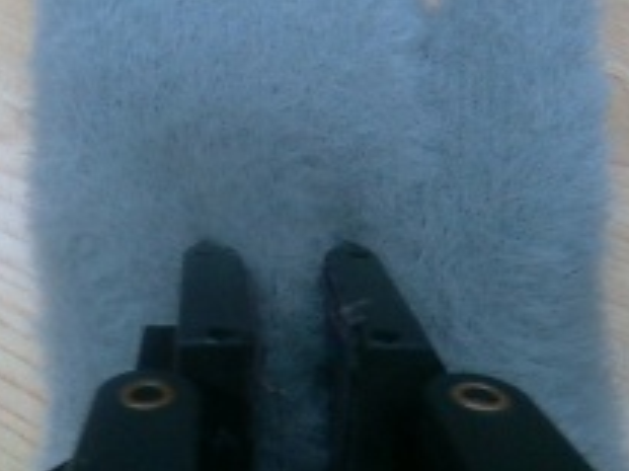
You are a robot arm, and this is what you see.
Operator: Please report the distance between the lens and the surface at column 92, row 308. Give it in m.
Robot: 0.10 metres
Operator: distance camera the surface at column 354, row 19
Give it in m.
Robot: 0.14 metres
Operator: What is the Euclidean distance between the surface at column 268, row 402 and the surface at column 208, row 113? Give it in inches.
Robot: 2 inches
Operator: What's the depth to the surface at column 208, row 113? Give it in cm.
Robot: 12 centimetres
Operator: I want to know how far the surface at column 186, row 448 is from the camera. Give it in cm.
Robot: 6 centimetres
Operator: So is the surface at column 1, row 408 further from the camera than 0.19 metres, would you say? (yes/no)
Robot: no
